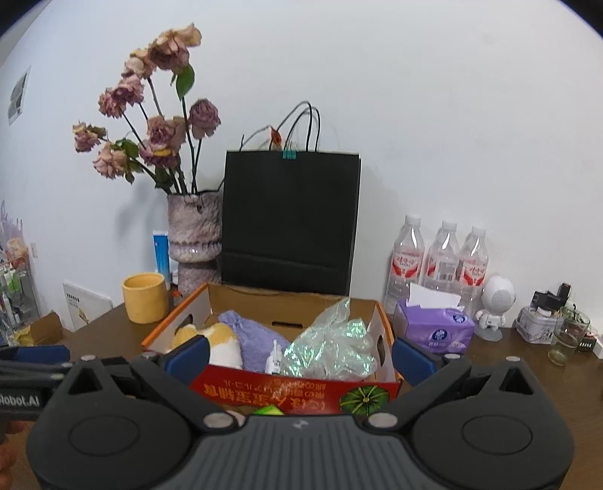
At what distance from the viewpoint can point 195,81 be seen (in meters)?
0.562

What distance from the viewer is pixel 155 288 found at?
0.496 meters

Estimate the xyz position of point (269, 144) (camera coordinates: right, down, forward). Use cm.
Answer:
(-7.1, -28.0, 56.9)

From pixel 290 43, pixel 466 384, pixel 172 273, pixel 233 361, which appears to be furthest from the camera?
pixel 172 273

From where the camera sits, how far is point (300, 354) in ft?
1.107

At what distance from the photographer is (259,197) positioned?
1.640ft

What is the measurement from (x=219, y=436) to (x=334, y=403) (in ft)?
0.959

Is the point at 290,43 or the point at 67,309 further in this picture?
the point at 67,309

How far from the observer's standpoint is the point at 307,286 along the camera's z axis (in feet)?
1.709

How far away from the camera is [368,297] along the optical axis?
0.633 metres

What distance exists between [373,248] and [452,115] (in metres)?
0.348

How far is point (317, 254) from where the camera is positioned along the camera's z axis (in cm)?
49.8

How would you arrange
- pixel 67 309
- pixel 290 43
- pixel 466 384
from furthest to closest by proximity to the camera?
pixel 67 309, pixel 290 43, pixel 466 384

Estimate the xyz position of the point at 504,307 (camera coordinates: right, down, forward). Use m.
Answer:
(0.430, 0.073, 0.477)

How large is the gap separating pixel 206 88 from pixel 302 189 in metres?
0.408

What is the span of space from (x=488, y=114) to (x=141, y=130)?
0.895m

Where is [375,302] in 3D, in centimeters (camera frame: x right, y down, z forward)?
(13.5, 5.5, 50.0)

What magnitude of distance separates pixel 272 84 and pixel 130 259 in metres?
0.679

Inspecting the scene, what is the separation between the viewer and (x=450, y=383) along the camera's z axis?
0.069 metres

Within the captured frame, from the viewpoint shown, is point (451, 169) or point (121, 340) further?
point (451, 169)

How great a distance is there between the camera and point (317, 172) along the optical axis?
1.502ft

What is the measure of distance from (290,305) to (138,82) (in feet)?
1.647

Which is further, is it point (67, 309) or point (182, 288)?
point (67, 309)
